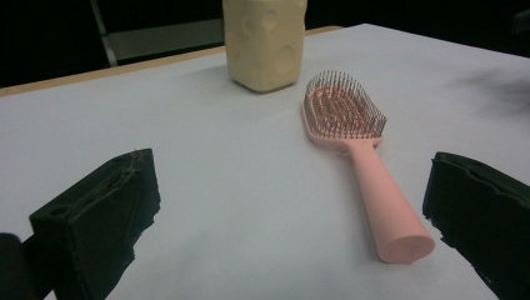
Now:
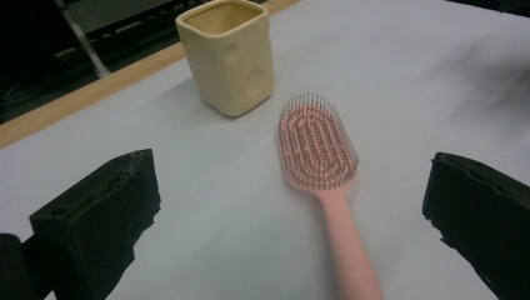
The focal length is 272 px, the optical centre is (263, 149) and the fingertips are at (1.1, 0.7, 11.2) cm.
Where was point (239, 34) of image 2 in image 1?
[279, 4]
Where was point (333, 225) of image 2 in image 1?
[362, 163]
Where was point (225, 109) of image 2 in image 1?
[253, 82]
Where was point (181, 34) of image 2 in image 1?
[226, 4]
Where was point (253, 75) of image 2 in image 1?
[284, 51]
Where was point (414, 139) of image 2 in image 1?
[438, 125]
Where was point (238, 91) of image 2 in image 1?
[268, 63]
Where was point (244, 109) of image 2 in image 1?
[271, 85]
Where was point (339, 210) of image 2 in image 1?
[368, 155]
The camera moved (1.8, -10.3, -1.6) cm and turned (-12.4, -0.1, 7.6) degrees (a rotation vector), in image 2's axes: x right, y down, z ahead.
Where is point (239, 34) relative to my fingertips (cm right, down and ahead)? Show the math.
In image 1: (279, 4)
Lens distortion: small
Without the rotation = (279, 4) rotated by (12.4, 0.1, -7.6) degrees = (255, -84)
Parallax in y = -84 − 34 = -118 px
Pixels from centre = -84 − 149 = -233 px
Depth = (focal length × move down − pixels from centre × move ahead) ÷ parallax = (272 × (-10.3) − (-233) × (-1.6)) ÷ (-118) = (-2801.6 − 372.8) ÷ (-118) = -3174.4 ÷ (-118) = 26.9 cm
Right of the camera = (x − centre x) × depth ÷ focal length = (239 − 263) × 26.9 ÷ 272 = -2.4 cm
Down from the camera = (y − centre y) × depth ÷ focal length = (34 − 149) × 26.9 ÷ 272 = -11.4 cm
From the fingertips = (right, down, depth) − fingertips = (-2.4, -11.4, 26.9) − (1.1, 0.7, 11.2) = (-3.5, -12.1, 15.7) cm
Between the fingers? no
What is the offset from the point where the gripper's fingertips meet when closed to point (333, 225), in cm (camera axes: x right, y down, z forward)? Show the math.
In image 1: (362, 163)
Lens distortion: small
Without the rotation = (362, 163) rotated by (12.4, 0.1, -7.6) degrees = (361, 90)
Parallax in y = 90 − 225 = -135 px
Pixels from centre = 90 − 149 = -59 px
Depth = (focal length × move down − pixels from centre × move ahead) ÷ parallax = (272 × (-10.3) − (-59) × (-1.6)) ÷ (-135) = (-2801.6 − 94.4) ÷ (-135) = -2896 ÷ (-135) = 21.5 cm
Right of the camera = (x − centre x) × depth ÷ focal length = (333 − 263) × 21.5 ÷ 272 = 5.5 cm
Down from the camera = (y − centre y) × depth ÷ focal length = (225 − 149) × 21.5 ÷ 272 = 6.0 cm
From the fingertips = (right, down, depth) − fingertips = (5.5, 6.0, 21.5) − (1.1, 0.7, 11.2) = (4.4, 5.3, 10.3) cm
Between the fingers? no
